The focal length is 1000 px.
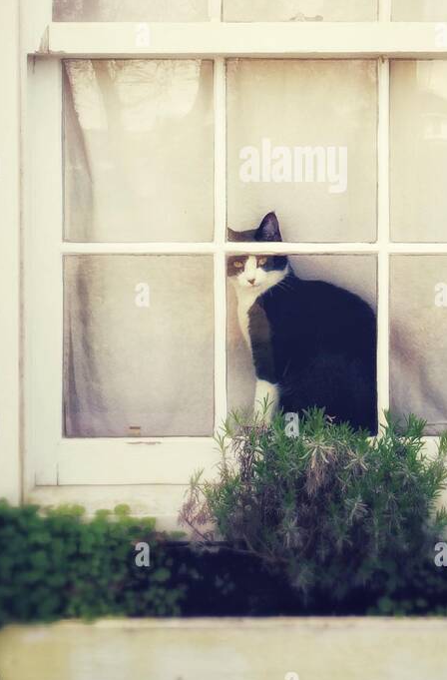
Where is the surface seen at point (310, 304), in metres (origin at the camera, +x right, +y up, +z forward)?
(0.22, 0.09, 2.51)

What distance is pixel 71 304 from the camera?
2571 millimetres

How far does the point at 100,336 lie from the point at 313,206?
25.0 inches

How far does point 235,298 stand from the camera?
253 cm

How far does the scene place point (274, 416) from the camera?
245 cm

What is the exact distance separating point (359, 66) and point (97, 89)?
659mm

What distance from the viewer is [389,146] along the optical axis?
2436mm

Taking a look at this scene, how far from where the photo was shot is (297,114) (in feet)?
8.02

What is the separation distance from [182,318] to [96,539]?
0.57 meters

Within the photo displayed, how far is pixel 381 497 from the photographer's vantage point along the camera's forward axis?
2250 millimetres

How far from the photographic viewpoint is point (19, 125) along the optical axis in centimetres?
237

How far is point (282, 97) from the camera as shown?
2.44 meters

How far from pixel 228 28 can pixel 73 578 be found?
1313mm

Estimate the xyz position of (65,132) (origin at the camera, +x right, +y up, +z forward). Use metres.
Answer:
(-0.40, 0.52, 2.49)

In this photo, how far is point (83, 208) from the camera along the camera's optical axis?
2.53 m

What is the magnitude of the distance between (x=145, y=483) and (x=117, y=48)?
1.08 meters

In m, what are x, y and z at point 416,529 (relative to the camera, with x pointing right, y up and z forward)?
(0.44, -0.42, 2.30)

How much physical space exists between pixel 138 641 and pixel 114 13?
1.46m
